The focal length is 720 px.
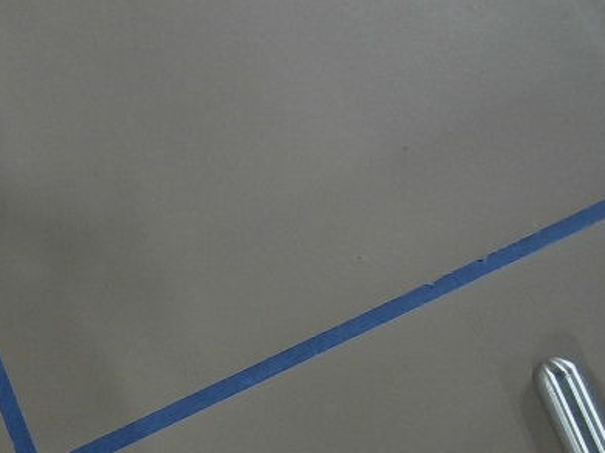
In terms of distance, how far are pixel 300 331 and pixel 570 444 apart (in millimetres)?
151

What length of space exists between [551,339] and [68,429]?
0.262m

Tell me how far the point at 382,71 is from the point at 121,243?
0.183 metres

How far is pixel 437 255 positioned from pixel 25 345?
0.755 feet

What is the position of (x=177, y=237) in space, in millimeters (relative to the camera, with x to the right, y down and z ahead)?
(-70, 6, 401)

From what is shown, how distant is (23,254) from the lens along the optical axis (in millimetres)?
394

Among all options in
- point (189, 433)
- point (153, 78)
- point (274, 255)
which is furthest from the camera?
point (153, 78)

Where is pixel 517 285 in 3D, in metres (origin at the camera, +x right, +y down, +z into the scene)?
(0.118, 0.033, 0.400)

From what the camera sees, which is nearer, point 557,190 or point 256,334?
point 256,334

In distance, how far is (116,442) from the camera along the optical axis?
367 millimetres

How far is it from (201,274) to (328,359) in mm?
84

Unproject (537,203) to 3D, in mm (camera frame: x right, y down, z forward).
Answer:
(133, -13, 414)

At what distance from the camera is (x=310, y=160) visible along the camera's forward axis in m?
0.417

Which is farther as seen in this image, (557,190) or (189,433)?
(557,190)

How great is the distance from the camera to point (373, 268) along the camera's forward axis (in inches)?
15.73

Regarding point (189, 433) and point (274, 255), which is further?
point (274, 255)

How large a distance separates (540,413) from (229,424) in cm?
16.4

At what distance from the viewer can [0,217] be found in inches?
15.75

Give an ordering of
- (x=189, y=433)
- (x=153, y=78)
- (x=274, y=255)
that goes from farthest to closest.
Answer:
(x=153, y=78) > (x=274, y=255) > (x=189, y=433)

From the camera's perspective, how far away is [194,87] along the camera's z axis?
428mm

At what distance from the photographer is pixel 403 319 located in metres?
0.392

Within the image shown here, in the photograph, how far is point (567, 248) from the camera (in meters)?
0.407

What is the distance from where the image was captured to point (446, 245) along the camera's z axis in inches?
15.95
